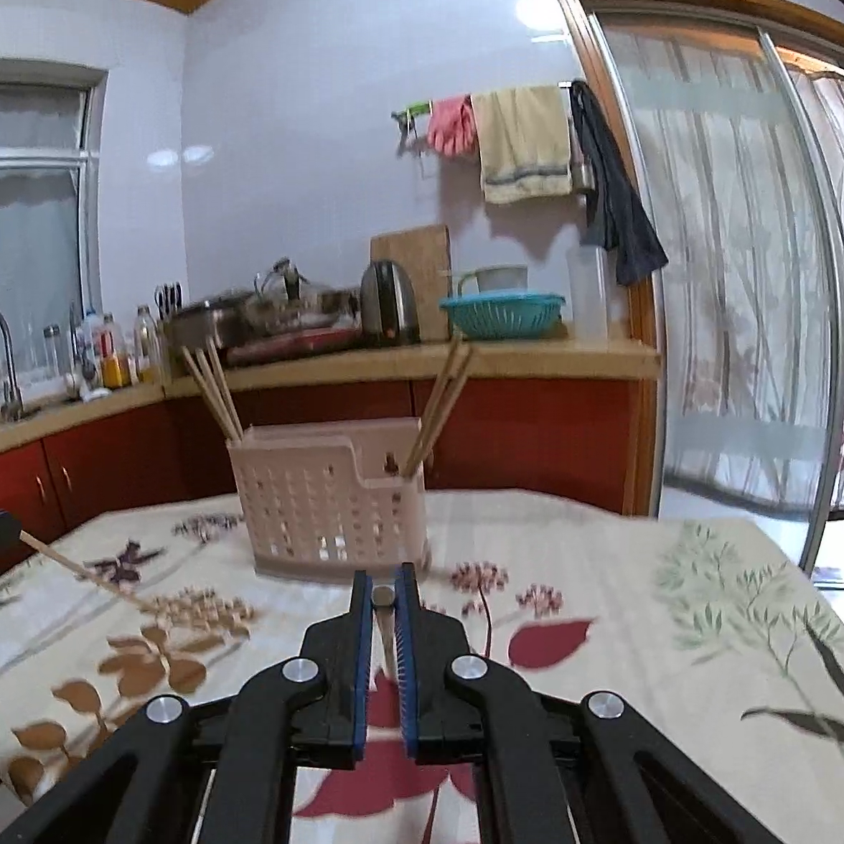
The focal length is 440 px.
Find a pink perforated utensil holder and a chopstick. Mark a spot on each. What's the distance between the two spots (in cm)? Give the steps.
Pink perforated utensil holder: pixel (327, 506), depth ≈ 39.4 cm
Chopstick: pixel (128, 597), depth ≈ 40.9 cm
Difference in the image plane ≈ 25.1 cm
Depth difference = 40.9 - 39.4 = 1.5 cm
Straight-line distance = √(difference in the image plane² + depth difference²) = √(25.1² + 1.5²) = 25.1 cm
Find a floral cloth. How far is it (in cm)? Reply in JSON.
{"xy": [690, 619], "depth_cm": 28.4}
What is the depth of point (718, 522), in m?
0.417
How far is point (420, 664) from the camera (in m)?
0.081
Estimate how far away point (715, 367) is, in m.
1.037
